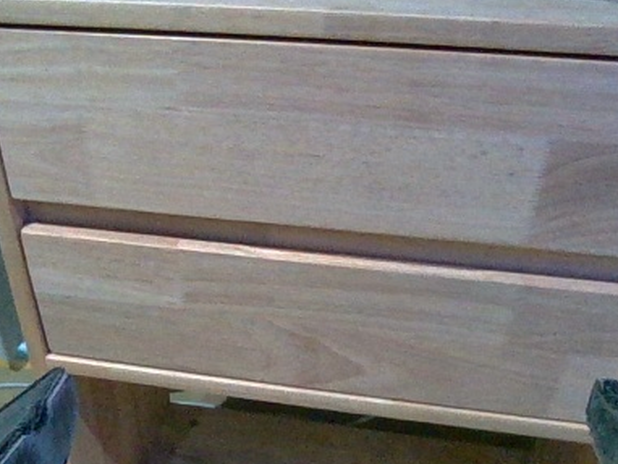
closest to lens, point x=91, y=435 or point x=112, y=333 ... Point x=112, y=333
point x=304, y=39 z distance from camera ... 40.0 centimeters
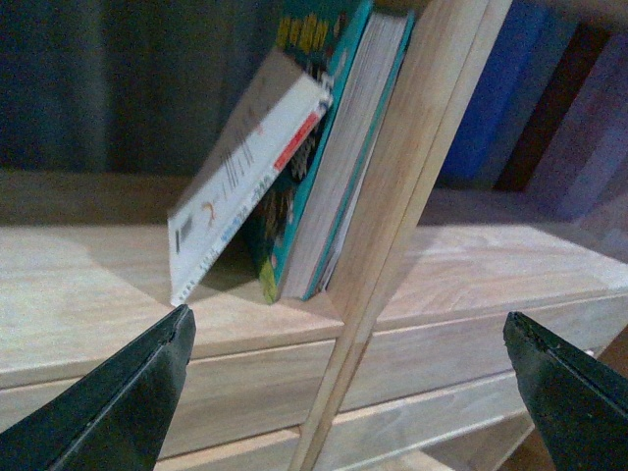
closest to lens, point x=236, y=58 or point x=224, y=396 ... Point x=224, y=396
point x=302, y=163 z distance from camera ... 30.2 centimeters
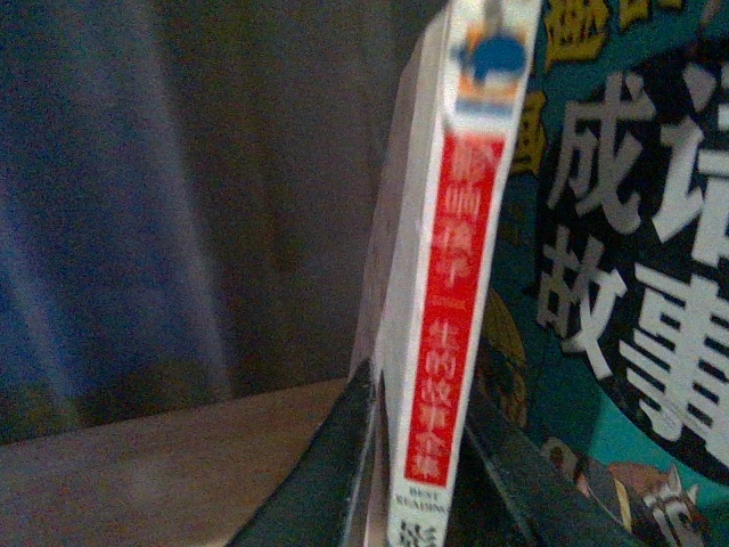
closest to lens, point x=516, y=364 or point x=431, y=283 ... Point x=431, y=283
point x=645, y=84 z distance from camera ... 10.5 centimeters
